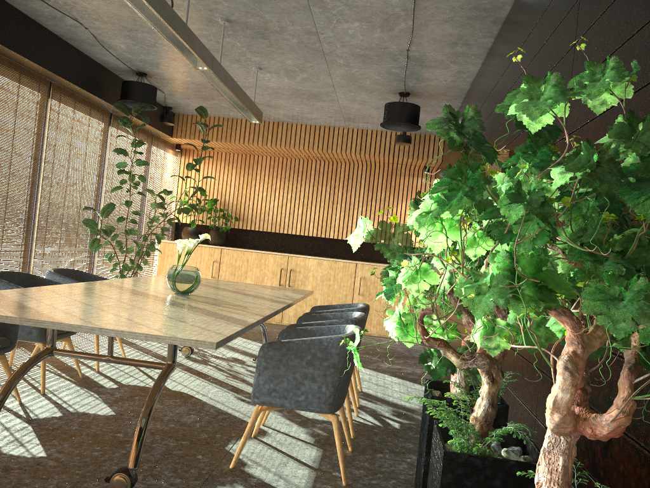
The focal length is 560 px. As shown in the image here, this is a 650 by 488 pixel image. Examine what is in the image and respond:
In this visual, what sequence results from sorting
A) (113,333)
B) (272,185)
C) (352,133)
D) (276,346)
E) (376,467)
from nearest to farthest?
(113,333) < (276,346) < (376,467) < (352,133) < (272,185)

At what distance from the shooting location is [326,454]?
4.00 m

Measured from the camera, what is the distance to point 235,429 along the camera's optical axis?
433 cm

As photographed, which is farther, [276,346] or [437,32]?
[437,32]

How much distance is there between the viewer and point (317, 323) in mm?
4439

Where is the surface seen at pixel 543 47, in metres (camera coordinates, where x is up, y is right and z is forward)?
(1.13, 1.26, 3.26)

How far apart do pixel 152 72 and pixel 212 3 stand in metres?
2.73

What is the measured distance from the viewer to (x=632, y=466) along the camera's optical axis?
5.40 feet

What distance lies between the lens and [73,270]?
6134 mm

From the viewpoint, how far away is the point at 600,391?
1927 mm

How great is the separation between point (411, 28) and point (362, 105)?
9.43 feet

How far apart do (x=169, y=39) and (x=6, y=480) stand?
310 centimetres

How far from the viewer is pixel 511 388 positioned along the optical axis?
315 centimetres

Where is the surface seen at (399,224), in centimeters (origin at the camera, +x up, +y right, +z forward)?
(4, 16, 117)

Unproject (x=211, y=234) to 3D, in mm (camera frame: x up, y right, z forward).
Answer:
(169, -2084, 10353)

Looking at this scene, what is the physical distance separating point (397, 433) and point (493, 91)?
118 inches

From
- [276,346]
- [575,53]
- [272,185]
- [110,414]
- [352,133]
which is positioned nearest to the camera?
[575,53]

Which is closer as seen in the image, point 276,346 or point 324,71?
point 276,346

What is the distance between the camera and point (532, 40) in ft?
11.6

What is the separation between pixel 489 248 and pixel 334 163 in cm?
927

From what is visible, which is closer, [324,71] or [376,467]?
[376,467]

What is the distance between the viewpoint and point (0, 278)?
16.3 ft

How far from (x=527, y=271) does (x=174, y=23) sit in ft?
11.9
